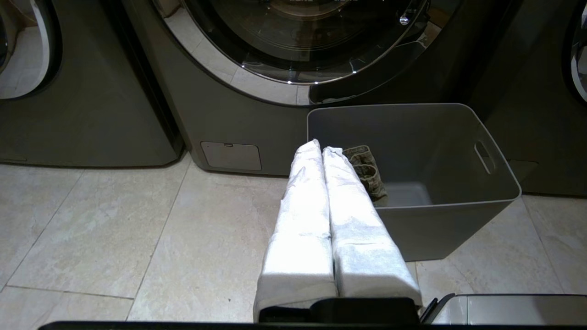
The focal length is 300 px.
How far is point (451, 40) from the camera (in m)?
0.54
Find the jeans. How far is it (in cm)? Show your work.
Location: (367, 169)
Endpoints: (354, 147), (384, 196)
Size in the image = √((384 - 354)² + (196 - 147)²) = 57 px
Physical size ≈ 13.8 cm
Depth = focal length · physical size / size in the image = 300 · 13.8 / 57 = 72.6 cm
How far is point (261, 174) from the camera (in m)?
0.87
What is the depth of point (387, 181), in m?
0.84
